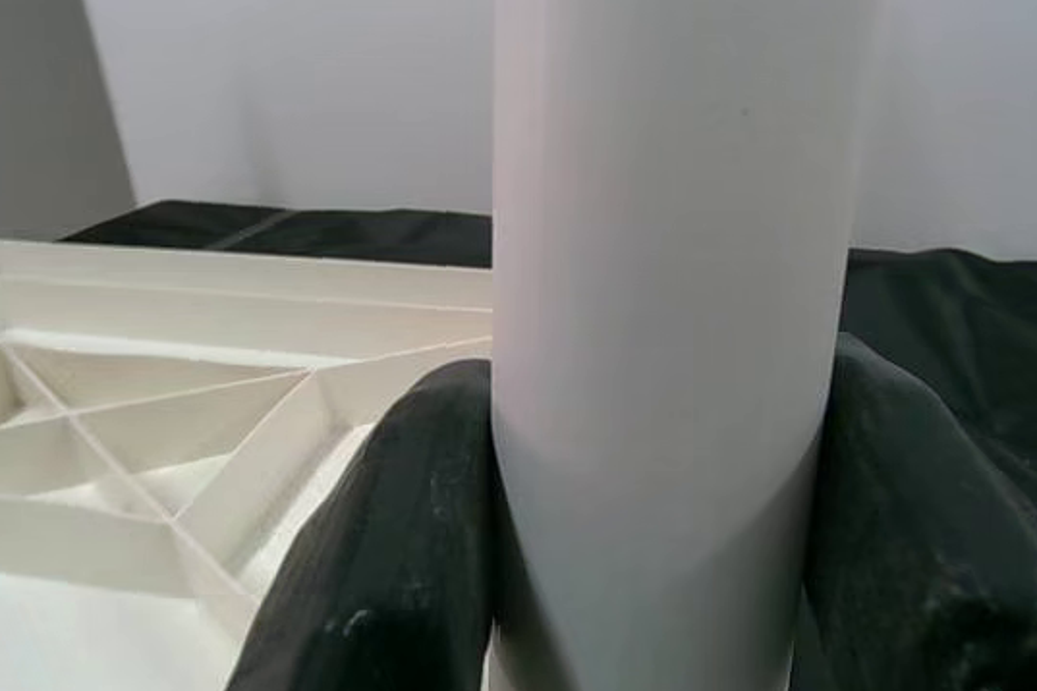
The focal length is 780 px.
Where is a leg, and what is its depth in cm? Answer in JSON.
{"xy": [676, 242], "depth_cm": 6.2}
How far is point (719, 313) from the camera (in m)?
0.06
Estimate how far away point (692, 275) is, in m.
0.06
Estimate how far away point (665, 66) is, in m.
0.06
